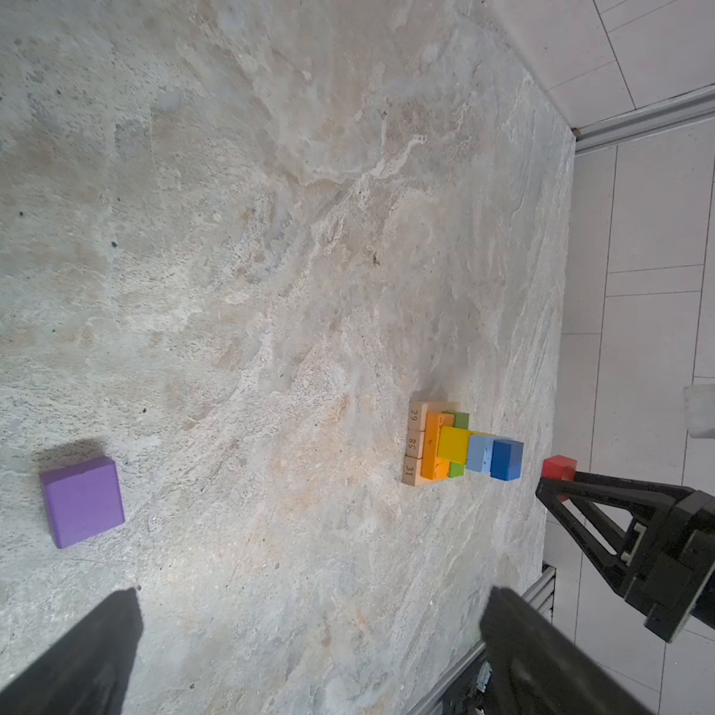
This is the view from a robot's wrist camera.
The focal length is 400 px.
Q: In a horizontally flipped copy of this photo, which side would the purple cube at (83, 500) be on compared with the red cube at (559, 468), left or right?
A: right
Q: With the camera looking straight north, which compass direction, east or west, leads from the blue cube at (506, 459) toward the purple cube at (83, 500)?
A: west
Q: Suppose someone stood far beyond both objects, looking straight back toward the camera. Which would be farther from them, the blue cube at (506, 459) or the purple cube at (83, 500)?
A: the purple cube
